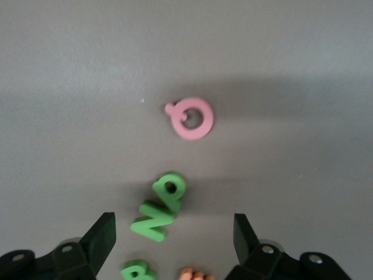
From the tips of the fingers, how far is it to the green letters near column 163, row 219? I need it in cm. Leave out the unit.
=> 4
